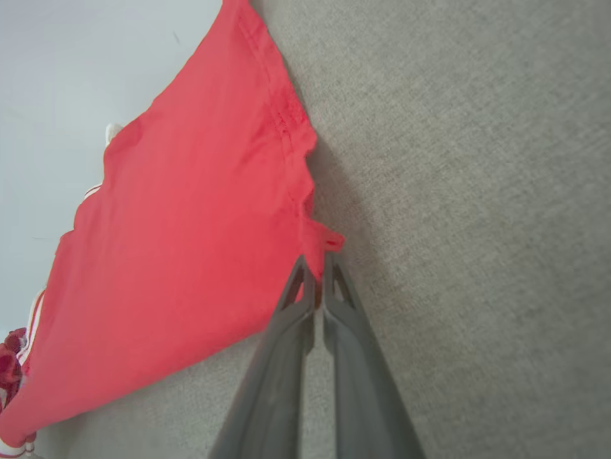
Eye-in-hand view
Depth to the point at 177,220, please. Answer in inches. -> Roughly 8.5 in.
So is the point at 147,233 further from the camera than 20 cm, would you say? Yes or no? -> Yes
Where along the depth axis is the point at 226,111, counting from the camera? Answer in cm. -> About 21.4 cm from the camera.
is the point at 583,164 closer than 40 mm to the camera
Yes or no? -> No
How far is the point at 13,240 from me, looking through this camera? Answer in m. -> Close to 0.713 m.
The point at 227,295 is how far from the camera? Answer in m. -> Somewhere near 0.163 m.
